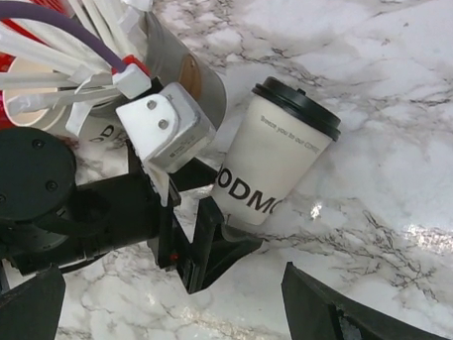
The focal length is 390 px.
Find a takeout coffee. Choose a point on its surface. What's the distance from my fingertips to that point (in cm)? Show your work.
Where the fingertips would meet: pixel (172, 276), depth ≈ 14.9 cm
Takeout coffee: pixel (280, 154), depth ≈ 33.0 cm
Ahead = object depth − fingertip depth = 33.0 − 14.9 = 18.1 cm
Right of the fingertips ≈ 8.4 cm
Down from the fingertips ≈ -8.0 cm
Total distance = √(ahead² + right² + down²) = √(18.1² + 8.4² + (-8.0)²) = 21.5 cm
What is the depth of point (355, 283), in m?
0.367
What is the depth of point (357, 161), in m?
0.372
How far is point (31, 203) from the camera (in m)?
0.203
